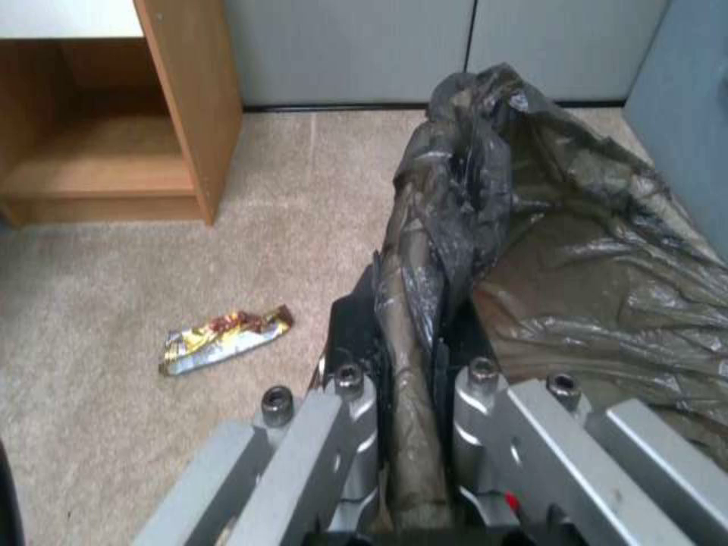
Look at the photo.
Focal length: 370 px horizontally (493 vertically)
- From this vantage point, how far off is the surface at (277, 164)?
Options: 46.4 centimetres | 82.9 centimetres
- 82.9 centimetres
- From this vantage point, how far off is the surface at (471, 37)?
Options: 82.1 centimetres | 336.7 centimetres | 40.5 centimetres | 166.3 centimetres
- 82.1 centimetres
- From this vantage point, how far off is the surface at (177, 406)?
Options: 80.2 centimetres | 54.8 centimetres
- 54.8 centimetres
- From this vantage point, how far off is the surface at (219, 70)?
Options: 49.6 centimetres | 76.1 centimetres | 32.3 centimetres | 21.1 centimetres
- 76.1 centimetres
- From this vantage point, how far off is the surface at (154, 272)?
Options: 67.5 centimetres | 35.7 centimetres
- 67.5 centimetres
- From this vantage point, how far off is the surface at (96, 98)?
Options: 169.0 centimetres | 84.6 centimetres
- 84.6 centimetres
